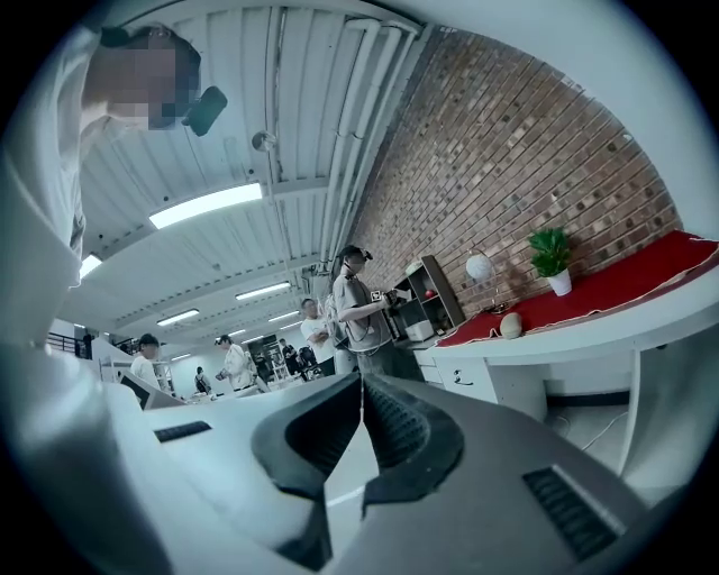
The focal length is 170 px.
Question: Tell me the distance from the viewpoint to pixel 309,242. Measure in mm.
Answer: approx. 3257 mm

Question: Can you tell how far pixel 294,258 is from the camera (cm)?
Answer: approx. 358.5 cm

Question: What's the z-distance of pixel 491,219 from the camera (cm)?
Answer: approx. 83.1 cm

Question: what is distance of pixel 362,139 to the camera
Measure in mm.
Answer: approx. 1286 mm

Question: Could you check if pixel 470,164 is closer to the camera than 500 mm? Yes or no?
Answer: no

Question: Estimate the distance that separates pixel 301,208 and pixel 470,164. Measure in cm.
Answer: approx. 224.1 cm

